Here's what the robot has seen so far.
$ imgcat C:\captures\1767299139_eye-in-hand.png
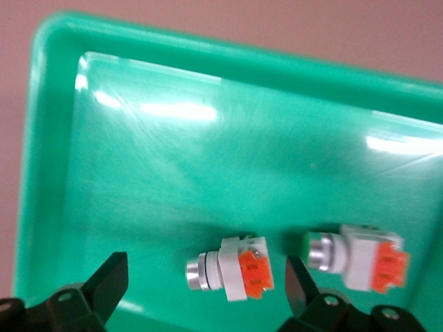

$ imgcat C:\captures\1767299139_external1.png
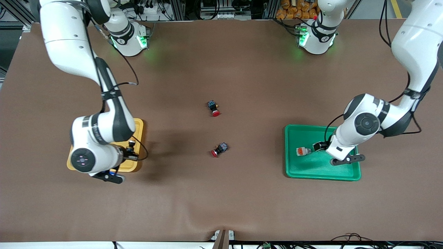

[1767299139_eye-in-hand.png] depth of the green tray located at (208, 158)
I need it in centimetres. 20.9 centimetres
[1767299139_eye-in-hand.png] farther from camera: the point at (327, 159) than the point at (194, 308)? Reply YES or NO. NO
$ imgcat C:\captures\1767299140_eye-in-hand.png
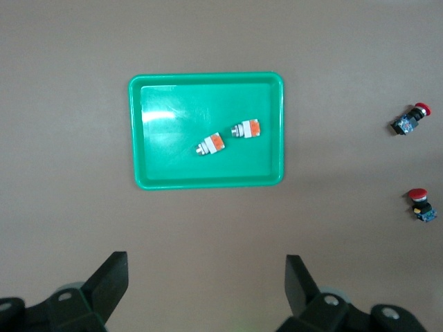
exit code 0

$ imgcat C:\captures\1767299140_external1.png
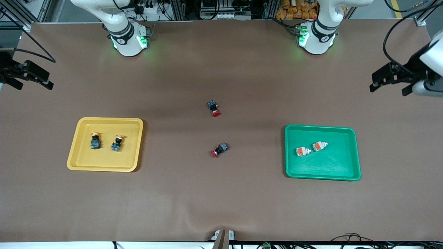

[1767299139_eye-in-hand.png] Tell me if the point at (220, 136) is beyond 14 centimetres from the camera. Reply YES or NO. YES
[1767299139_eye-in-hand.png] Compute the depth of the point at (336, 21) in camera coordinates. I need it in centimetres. 18.5 centimetres
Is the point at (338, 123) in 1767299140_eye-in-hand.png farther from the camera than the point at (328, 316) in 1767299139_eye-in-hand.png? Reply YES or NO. YES
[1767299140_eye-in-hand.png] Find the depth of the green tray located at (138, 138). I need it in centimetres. 60.0 centimetres
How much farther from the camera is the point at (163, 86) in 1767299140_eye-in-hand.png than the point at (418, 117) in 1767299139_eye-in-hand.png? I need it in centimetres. 41.2 centimetres
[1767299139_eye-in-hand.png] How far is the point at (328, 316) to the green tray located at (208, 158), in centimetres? 13.8 centimetres
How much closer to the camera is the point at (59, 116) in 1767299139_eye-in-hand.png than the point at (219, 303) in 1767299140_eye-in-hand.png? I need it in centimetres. 46.9 centimetres
